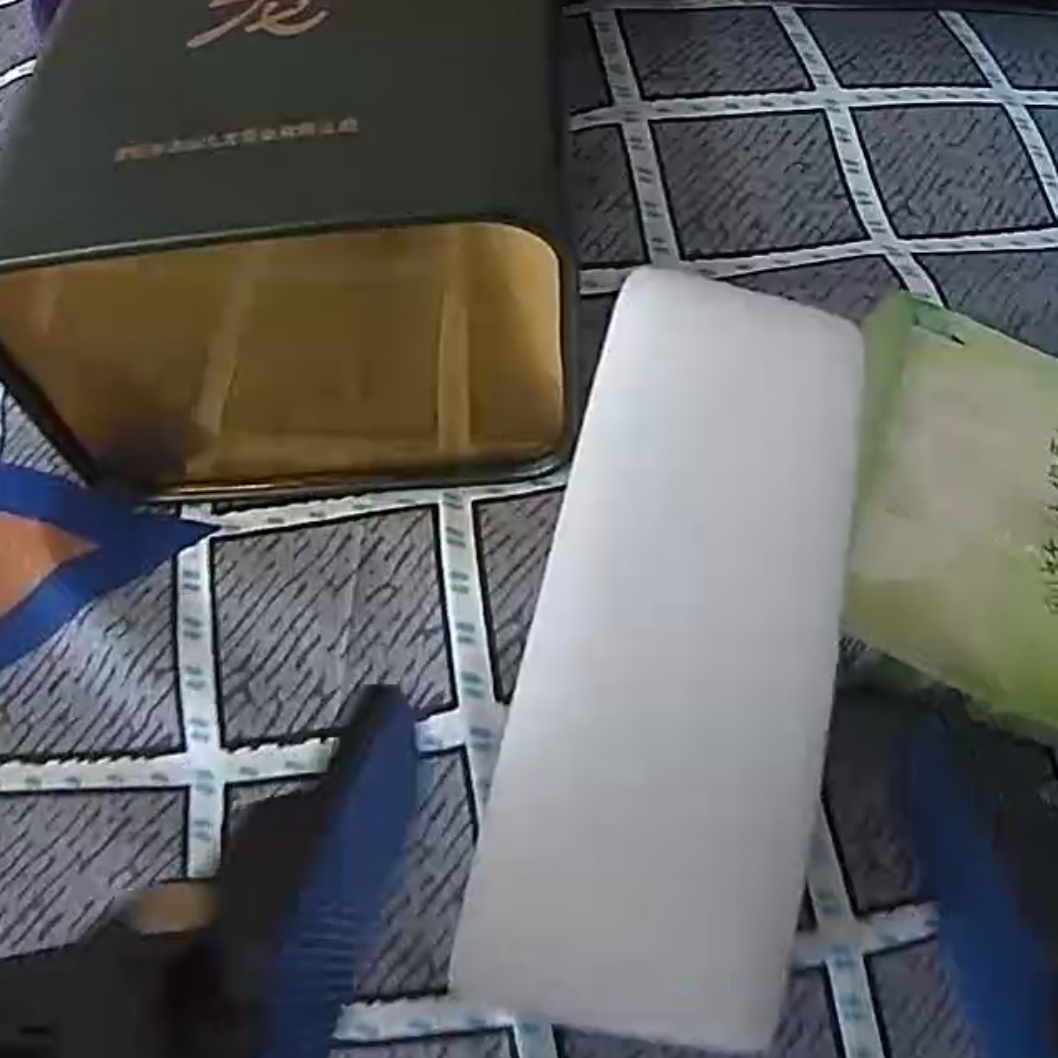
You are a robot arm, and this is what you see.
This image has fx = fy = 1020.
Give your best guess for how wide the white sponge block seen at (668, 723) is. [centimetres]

2.9 centimetres

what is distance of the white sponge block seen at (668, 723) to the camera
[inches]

3.6 inches

